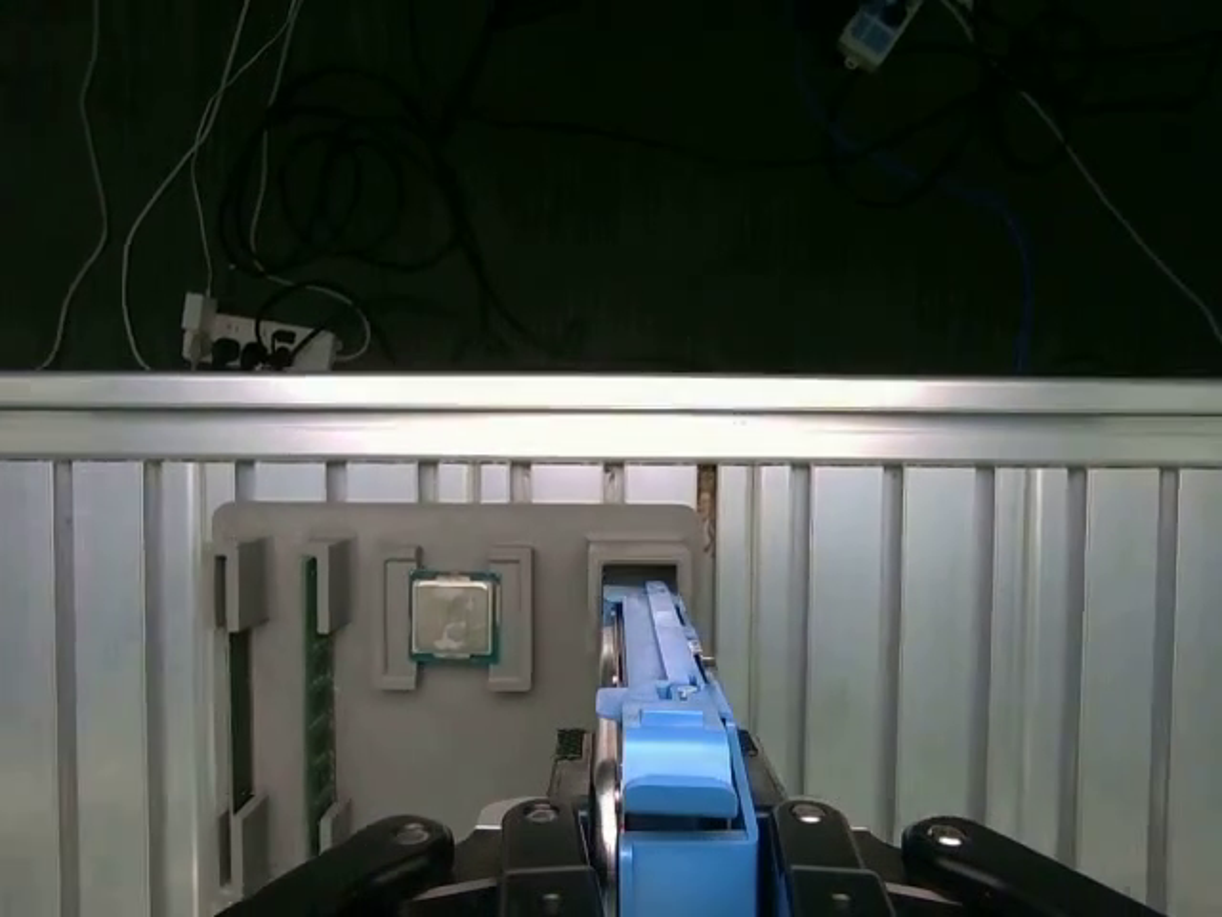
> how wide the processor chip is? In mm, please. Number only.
35
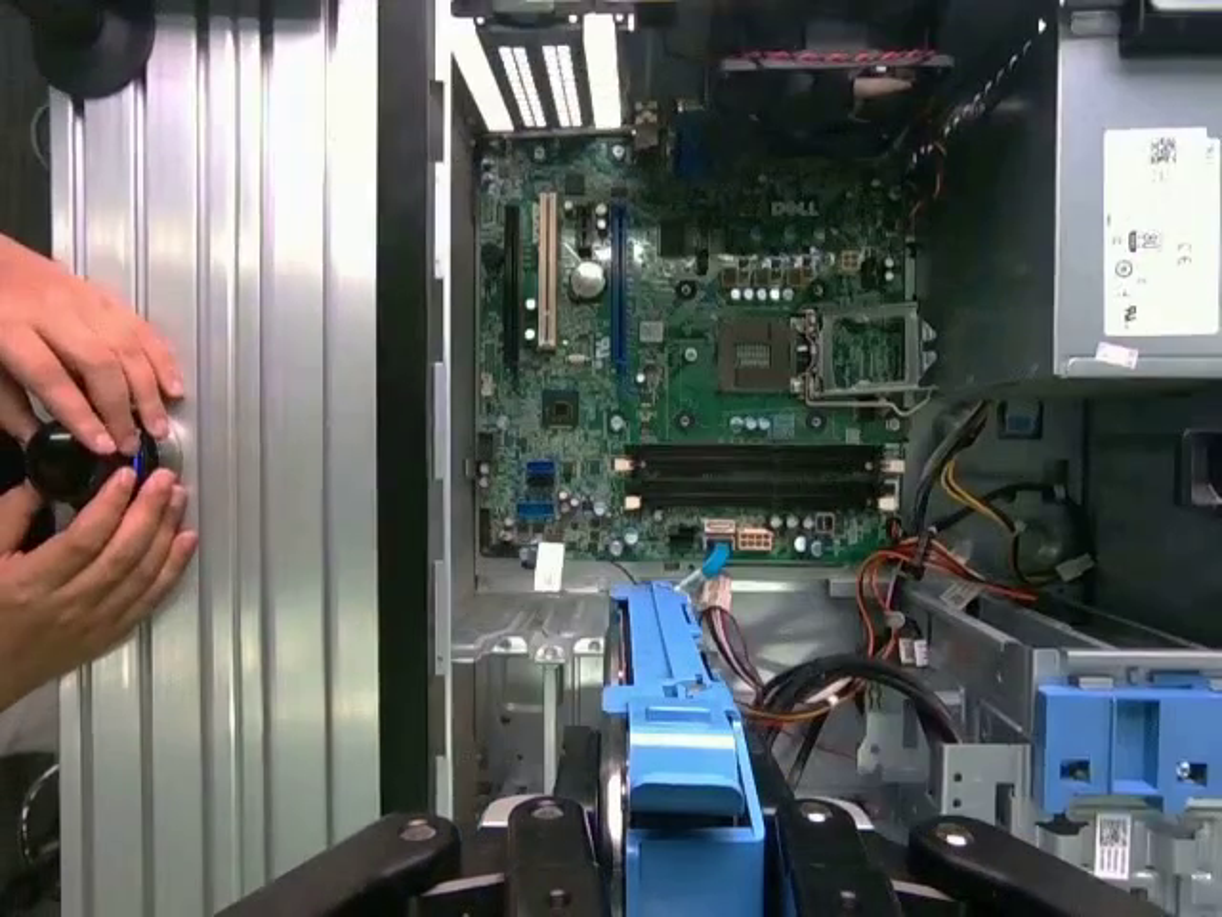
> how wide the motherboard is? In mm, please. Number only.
252
